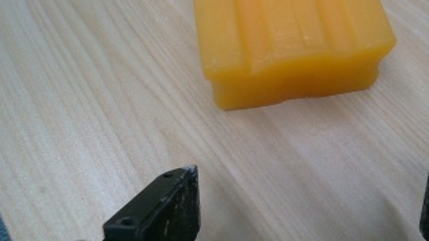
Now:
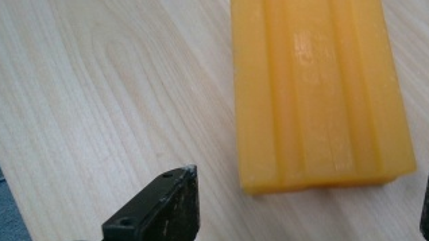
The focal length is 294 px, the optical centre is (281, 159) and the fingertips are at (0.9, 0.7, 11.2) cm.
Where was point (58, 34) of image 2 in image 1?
out of view
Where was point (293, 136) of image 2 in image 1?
[257, 20]
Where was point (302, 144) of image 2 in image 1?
[268, 25]
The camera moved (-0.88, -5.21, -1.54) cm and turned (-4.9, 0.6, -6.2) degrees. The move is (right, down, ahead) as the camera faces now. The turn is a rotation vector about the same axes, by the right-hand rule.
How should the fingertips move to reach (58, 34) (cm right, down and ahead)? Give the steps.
Same point in image 1: out of view, so can't triangulate
Depth ≈ 15.9 cm
Right of the camera ≈ -12.2 cm
Down from the camera ≈ -6.9 cm
From the fingertips = (right, down, depth) − fingertips = (-12.2, -6.9, 15.9) − (0.9, 0.7, 11.2) = (-13.1, -7.6, 4.7) cm
Would the fingertips close on that exact spot? no
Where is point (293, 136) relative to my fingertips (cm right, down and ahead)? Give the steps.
Same point in image 1: (257, 20)
Lens distortion: small
Corrected for the turn = (257, 20) rotated by (4.9, -0.6, 6.2) degrees = (270, -14)
Parallax in y = -14 − 136 = -150 px
Pixels from centre = -14 − 159 = -173 px
Depth = (focal length × move down − pixels from centre × move ahead) ÷ parallax = (294 × (-5.21) − (-173) × (-1.54)) ÷ (-150) = (-1531.74 − 266.42) ÷ (-150) = -1798.16 ÷ (-150) = 12.0 cm
Right of the camera = (x − centre x) × depth ÷ focal length = (293 − 281) × 12.0 ÷ 294 = 0.5 cm
Down from the camera = (y − centre y) × depth ÷ focal length = (136 − 159) × 12.0 ÷ 294 = -0.9 cm
From the fingertips = (right, down, depth) − fingertips = (0.5, -0.9, 12.0) − (0.9, 0.7, 11.2) = (-0.4, -1.6, 0.8) cm
Would the fingertips close on that exact spot? maybe
